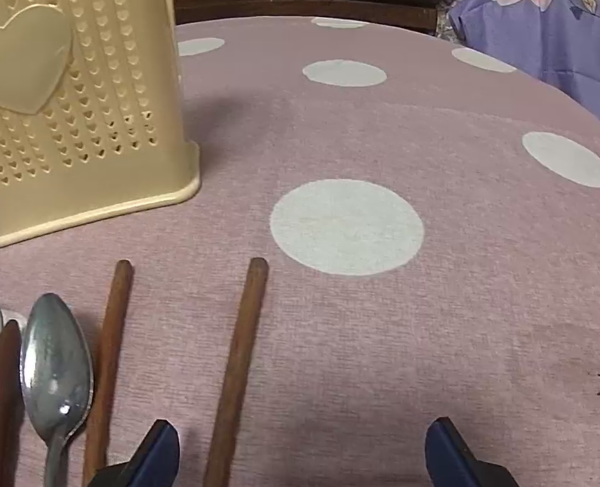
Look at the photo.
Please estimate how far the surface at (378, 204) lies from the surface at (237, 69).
22.7 cm
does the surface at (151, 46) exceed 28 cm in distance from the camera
no
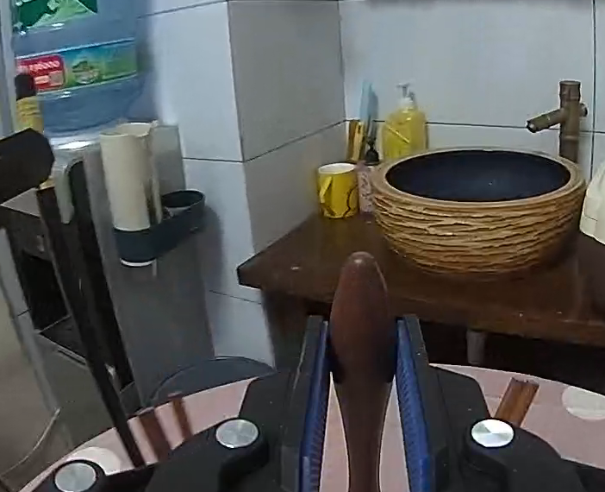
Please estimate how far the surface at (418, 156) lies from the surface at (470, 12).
34.0 cm
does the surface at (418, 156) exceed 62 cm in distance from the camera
yes
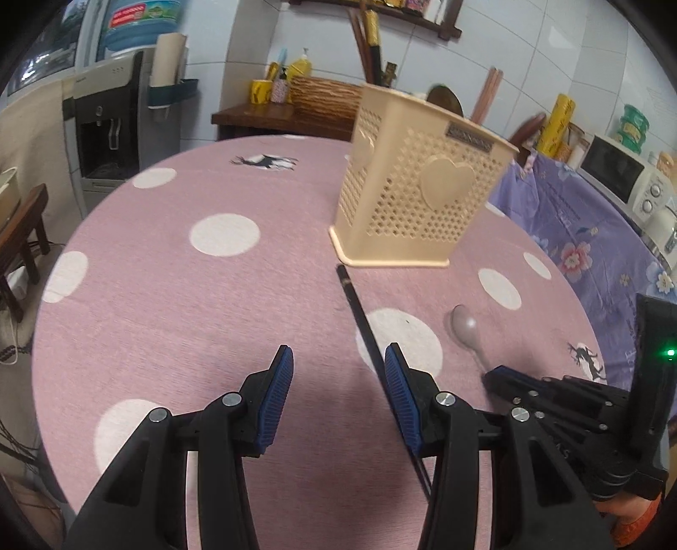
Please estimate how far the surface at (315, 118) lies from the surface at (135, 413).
84.9 cm
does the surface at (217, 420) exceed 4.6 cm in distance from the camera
yes
